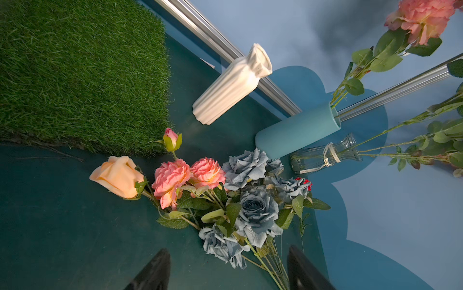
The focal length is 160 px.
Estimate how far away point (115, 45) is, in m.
0.262
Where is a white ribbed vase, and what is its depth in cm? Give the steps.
Position in the image: (238, 81)
Endpoints: (194, 115), (267, 55)
Span in pixels = sqrt((267 - 194)^2 + (115 - 55)^2) = 94 px
Real span ≈ 17.5 cm
Depth = focal length * real span / span in pixels = 160 * 17.5 / 94 = 29.8 cm
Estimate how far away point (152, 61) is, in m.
0.301
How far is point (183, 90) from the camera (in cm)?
34.9
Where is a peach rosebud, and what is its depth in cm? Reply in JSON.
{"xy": [116, 174], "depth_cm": 19.3}
